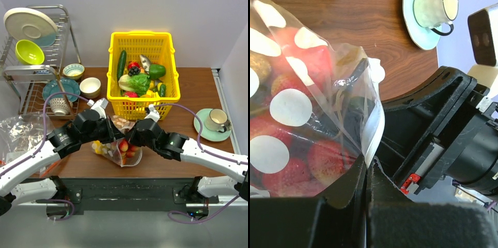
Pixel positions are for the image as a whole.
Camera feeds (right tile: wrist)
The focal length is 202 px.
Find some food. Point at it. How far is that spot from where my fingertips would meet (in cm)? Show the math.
Where the fingertips would meet: pixel (368, 158), depth ≈ 14.8 cm
Food: pixel (322, 161), depth ≈ 15.8 cm
Ahead = object depth - fingertip depth = 15.8 - 14.8 = 1.0 cm
Right of the fingertips ≈ -3.7 cm
Down from the fingertips ≈ 0.3 cm
Distance = √(ahead² + right² + down²) = √(1.0² + (-3.7)² + 0.3²) = 3.8 cm
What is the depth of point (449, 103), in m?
0.141
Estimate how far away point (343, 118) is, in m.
0.159
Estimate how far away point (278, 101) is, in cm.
15.9
